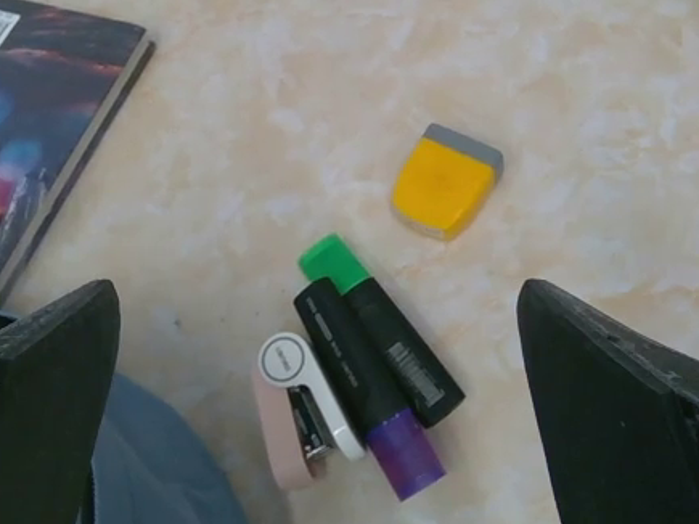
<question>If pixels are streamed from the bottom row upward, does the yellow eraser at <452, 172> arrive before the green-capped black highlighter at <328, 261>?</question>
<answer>no</answer>
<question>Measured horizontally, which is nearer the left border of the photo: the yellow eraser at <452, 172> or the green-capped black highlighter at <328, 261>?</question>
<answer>the green-capped black highlighter</answer>
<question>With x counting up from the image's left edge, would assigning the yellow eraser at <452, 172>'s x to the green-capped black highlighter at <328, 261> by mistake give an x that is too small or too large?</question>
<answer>too large</answer>
